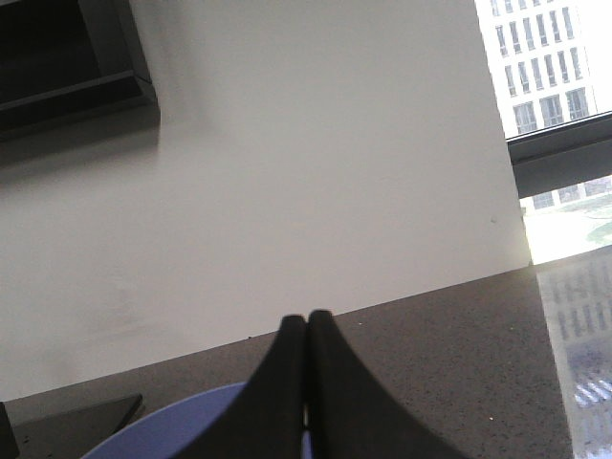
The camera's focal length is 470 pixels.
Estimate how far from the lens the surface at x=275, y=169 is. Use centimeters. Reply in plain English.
The depth of the surface at x=275, y=169 is 59.6 centimeters.
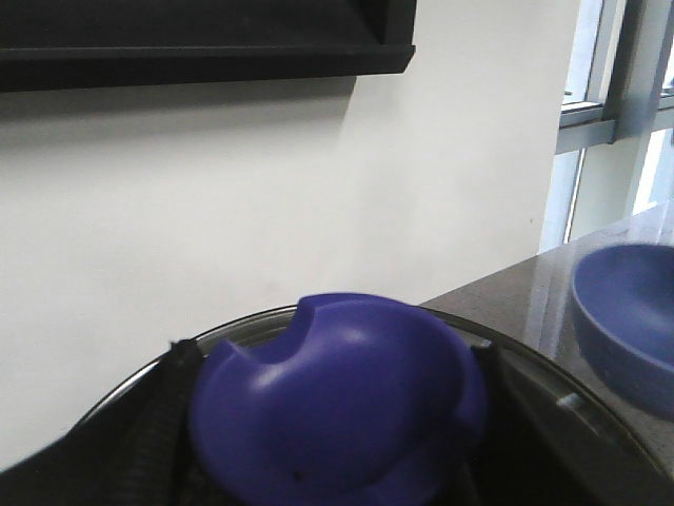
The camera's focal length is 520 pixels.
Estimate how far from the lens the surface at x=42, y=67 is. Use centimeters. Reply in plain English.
The depth of the surface at x=42, y=67 is 28.5 centimeters.
